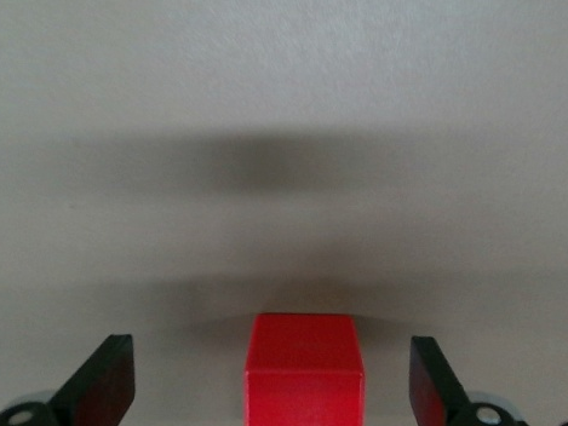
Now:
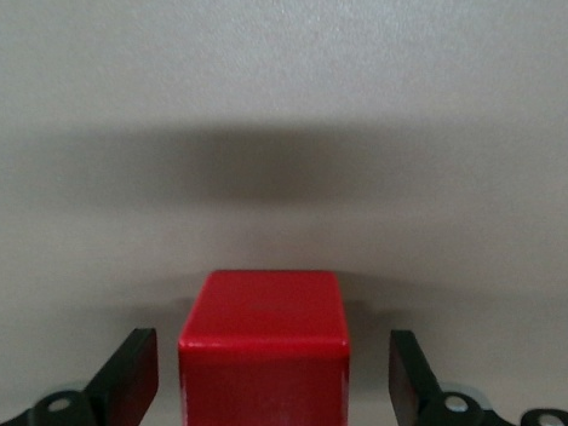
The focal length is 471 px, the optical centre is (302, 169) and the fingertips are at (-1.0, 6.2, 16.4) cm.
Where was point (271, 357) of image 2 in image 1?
[308, 384]
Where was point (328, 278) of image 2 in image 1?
[347, 321]
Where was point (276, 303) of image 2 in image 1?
[308, 342]
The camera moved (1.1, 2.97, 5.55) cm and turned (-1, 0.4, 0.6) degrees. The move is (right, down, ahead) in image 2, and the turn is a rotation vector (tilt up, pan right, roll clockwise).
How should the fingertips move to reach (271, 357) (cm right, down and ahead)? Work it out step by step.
Same point in image 1: (308, 384)
Lens distortion: small
Without the rotation = (308, 384) rotated by (1, -0.4, -0.6) degrees = (307, 374)
Parallax in x = 307 − 271 = 36 px
Pixels from centre = 307 − 302 = 5 px
Depth = (focal length × move right − pixels from centre × move ahead) / parallax = (471 × 1.1 − 5 × 5.55) / 36 = (518.1 − 27.75) / 36 = 490.35 / 36 = 13.6 cm
Right of the camera = (x − centre x) × depth / focal length = (271 − 302) × 13.6 / 471 = -0.9 cm
Down from the camera = (y − centre y) × depth / focal length = (357 − 169) × 13.6 / 471 = 5.4 cm
From the fingertips = (right, down, depth) − fingertips = (-0.9, 5.4, 13.6) − (-1.0, 6.2, 16.4) = (0.1, -0.8, -2.8) cm
Between the fingers? maybe
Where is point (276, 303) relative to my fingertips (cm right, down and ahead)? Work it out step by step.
Same point in image 1: (308, 342)
Lens distortion: small
Without the rotation = (308, 342) rotated by (1, -0.4, -0.6) degrees = (306, 333)
Parallax in x = 306 − 276 = 30 px
Pixels from centre = 306 − 302 = 4 px
Depth = (focal length × move right − pixels from centre × move ahead) / parallax = (471 × 1.1 − 4 × 5.55) / 30 = (518.1 − 22.2) / 30 = 495.9 / 30 = 16.5 cm
Right of the camera = (x − centre x) × depth / focal length = (276 − 302) × 16.5 / 471 = -0.9 cm
Down from the camera = (y − centre y) × depth / focal length = (303 − 169) × 16.5 / 471 = 4.7 cm
From the fingertips = (right, down, depth) − fingertips = (-0.9, 4.7, 16.5) − (-1.0, 6.2, 16.4) = (0.1, -1.5, 0.1) cm
Between the fingers? maybe
